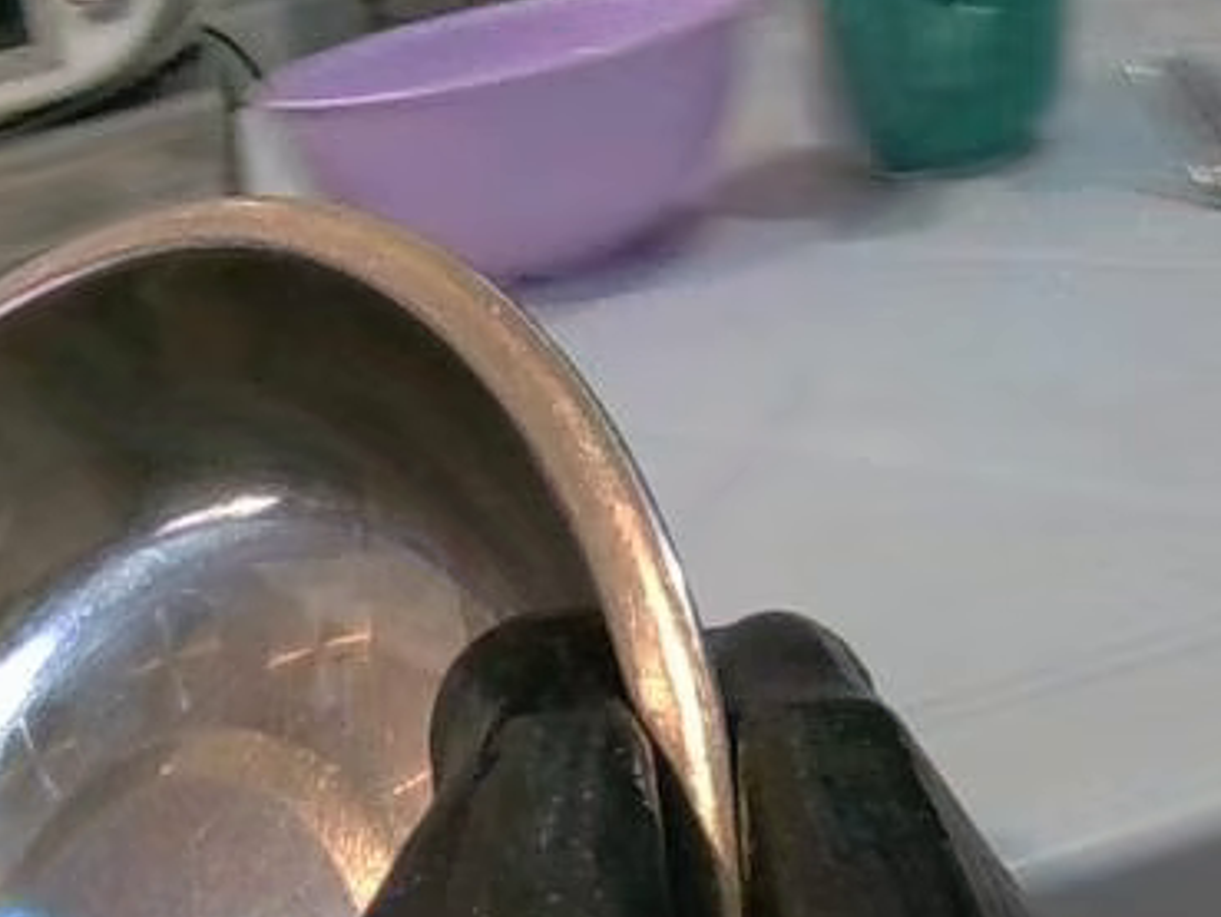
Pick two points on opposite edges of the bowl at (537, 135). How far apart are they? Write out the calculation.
True span ≈ 11.1 cm
Opposite edges: (312, 180), (724, 98)
Span in pixels = √((724 - 312)² + (180 - 98)²) = 420 px
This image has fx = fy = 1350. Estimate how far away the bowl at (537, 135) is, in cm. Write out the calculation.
Distance from the camera = focal length × true span / span in pixels = 1350 × 11.1 / 420 = 35.7 cm
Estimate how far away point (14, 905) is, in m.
0.164
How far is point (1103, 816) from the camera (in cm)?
16.2
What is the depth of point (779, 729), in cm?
7.6
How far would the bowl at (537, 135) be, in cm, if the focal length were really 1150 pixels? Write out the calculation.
Distance from the camera = focal length × true span / span in pixels = 1150 × 11.1 / 420 = 30.4 cm
